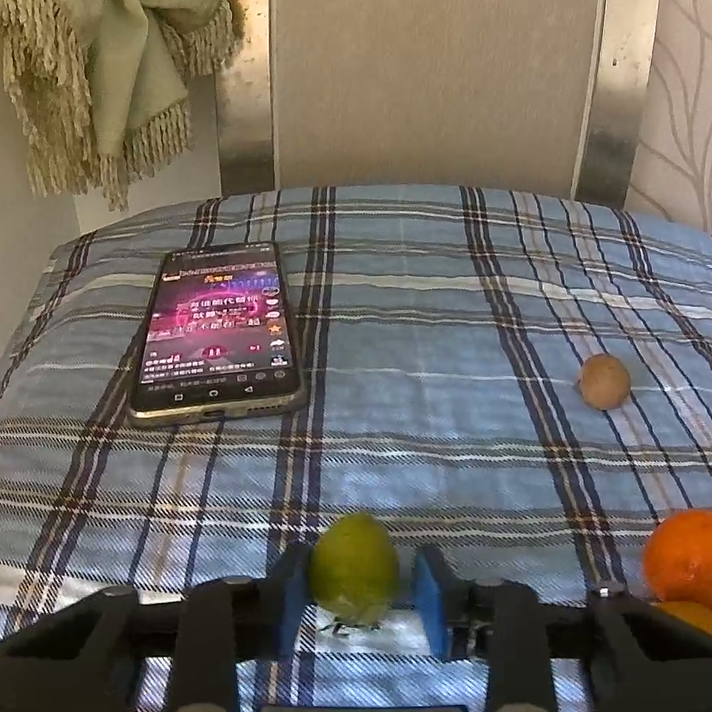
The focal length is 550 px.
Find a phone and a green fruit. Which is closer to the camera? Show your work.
Phone: at (221, 349), depth ≈ 24.4 cm
Green fruit: at (354, 572), depth ≈ 13.8 cm
Compare the depths: 13.8 < 24.4
Closer to the camera: green fruit
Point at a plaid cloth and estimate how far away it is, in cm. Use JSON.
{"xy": [451, 313], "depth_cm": 28.6}
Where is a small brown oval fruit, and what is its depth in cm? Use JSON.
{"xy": [604, 381], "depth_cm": 22.5}
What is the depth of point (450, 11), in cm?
35.5
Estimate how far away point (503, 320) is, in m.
0.28
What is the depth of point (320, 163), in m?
0.46
